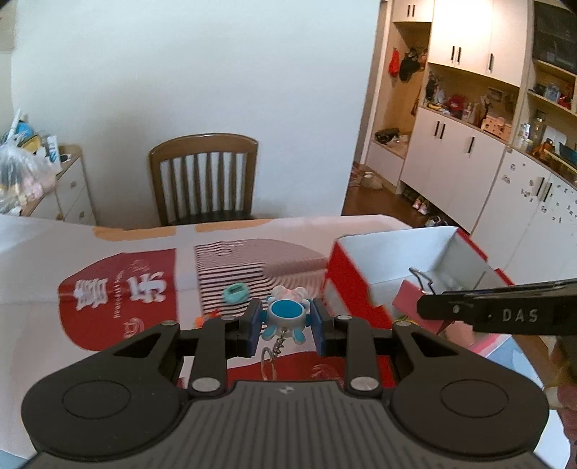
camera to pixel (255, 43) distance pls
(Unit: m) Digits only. 0.851
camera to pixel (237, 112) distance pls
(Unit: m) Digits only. 1.006
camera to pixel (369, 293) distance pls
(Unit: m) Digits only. 0.297
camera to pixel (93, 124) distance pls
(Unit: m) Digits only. 0.805
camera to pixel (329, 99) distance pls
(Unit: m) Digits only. 1.090
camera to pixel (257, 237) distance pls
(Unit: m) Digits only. 0.527
